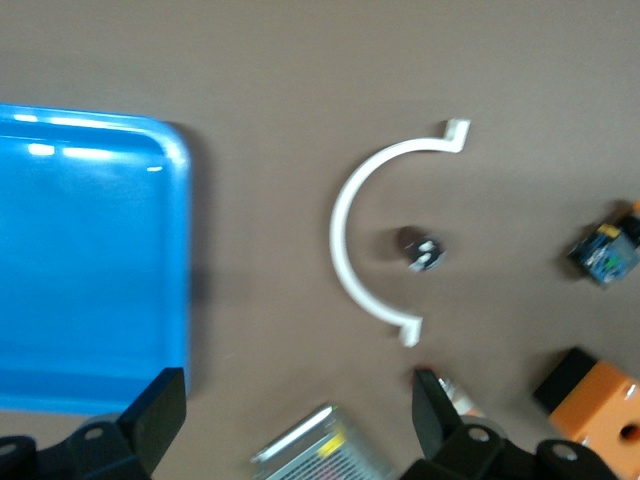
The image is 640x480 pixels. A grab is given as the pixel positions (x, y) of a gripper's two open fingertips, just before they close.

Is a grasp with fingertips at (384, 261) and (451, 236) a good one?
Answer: Yes

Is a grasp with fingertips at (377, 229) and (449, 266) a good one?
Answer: Yes

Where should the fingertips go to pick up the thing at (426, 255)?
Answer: [[396, 267], [436, 223]]

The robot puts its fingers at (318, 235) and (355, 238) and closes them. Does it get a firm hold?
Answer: Yes

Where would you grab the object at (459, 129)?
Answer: [[319, 216], [355, 222]]

